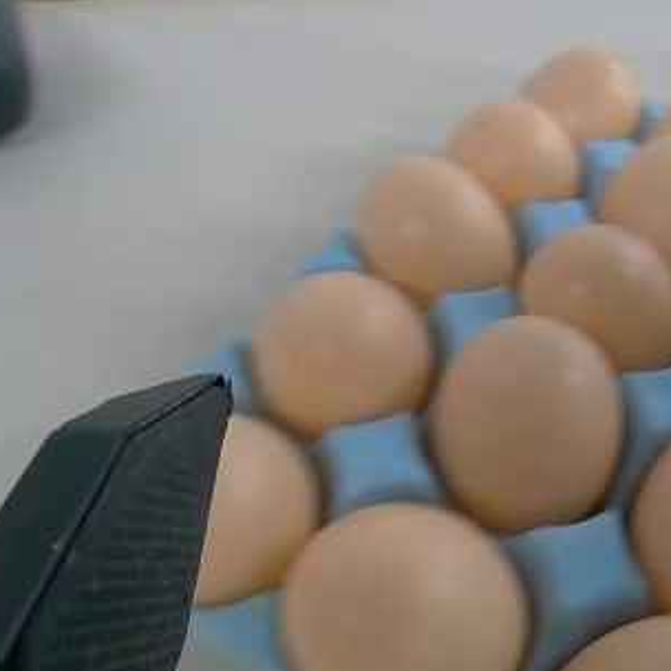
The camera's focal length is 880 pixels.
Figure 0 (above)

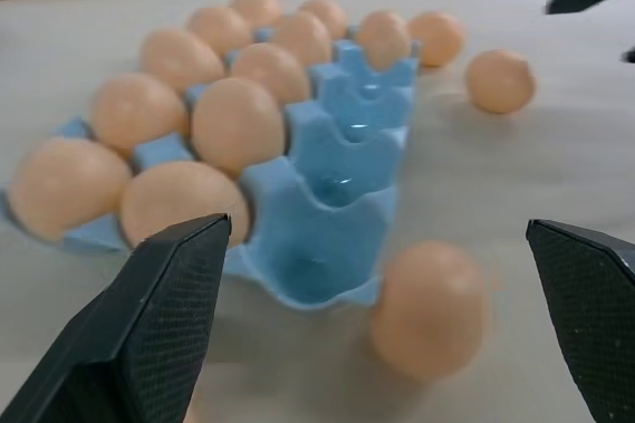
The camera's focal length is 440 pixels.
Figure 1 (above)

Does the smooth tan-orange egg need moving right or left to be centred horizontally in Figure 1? Left
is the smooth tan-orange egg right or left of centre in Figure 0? Right
